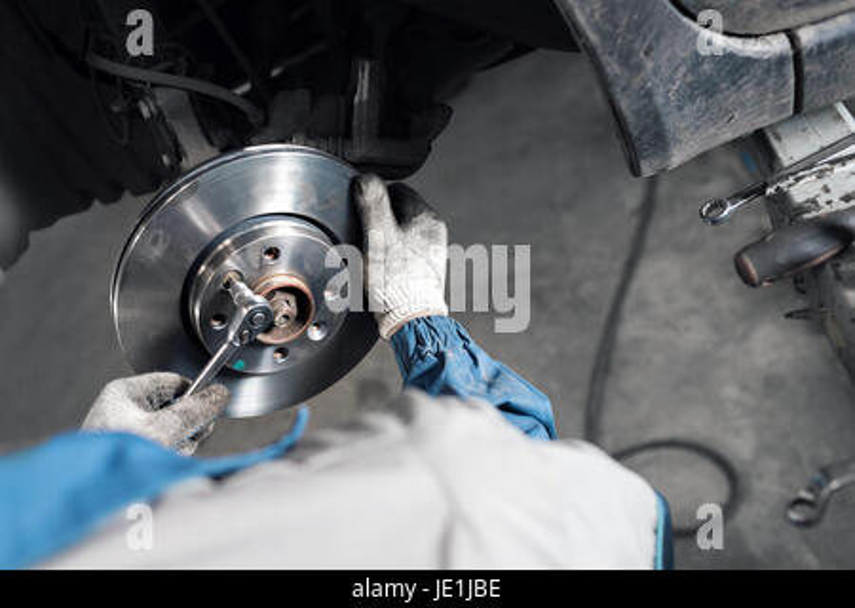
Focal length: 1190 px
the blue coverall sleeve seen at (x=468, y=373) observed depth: 117 cm
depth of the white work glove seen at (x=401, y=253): 128 cm
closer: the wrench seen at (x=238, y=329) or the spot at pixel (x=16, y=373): The wrench seen at (x=238, y=329)
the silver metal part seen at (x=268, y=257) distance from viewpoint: 127 cm
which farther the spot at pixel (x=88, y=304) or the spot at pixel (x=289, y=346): The spot at pixel (x=88, y=304)
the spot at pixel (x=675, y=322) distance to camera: 171 cm
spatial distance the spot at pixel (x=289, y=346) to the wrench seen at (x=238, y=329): 12 cm
